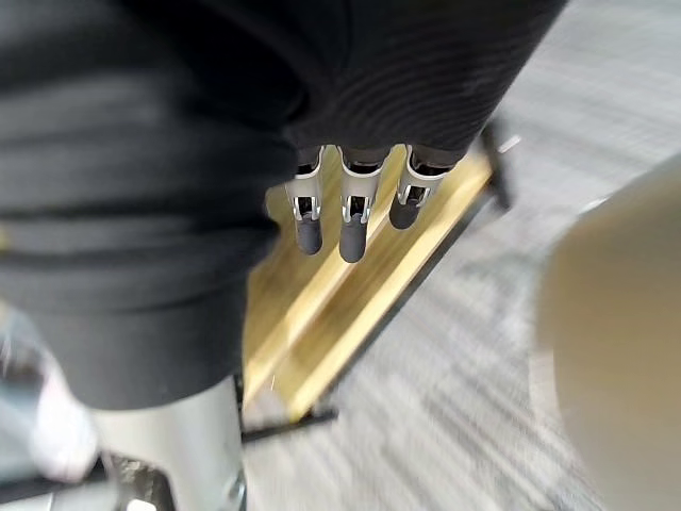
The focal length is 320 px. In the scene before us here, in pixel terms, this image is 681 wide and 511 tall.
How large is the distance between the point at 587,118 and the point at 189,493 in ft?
2.282

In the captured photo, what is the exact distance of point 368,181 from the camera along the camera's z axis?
0.418 feet

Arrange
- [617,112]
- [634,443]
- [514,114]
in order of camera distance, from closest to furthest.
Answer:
[634,443]
[617,112]
[514,114]

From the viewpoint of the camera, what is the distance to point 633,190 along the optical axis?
12.7 cm

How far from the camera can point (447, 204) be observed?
0.502 meters

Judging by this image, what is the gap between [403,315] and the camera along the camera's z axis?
2.012 feet

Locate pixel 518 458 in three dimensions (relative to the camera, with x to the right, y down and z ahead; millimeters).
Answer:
(278, 282, 473)

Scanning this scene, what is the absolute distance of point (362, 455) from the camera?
602mm

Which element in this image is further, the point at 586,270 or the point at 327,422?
the point at 327,422

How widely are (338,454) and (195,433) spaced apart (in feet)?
2.163

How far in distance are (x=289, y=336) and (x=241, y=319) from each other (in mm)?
344

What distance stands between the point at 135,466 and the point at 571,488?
1.929 feet

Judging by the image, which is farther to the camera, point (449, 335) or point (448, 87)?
point (449, 335)

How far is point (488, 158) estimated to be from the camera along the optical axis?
0.456 metres

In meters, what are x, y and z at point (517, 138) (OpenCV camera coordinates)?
(0.329, -0.229, 0.566)

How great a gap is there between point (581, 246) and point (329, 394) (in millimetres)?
607

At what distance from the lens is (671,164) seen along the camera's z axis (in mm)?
121

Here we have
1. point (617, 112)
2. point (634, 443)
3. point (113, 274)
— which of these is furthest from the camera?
point (617, 112)

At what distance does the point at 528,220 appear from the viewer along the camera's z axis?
530mm

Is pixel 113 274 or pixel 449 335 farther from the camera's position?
pixel 449 335

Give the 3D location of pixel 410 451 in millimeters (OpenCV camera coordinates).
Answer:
(137, 319, 556)

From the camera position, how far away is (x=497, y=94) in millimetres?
70

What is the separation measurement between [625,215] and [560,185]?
18.91 inches
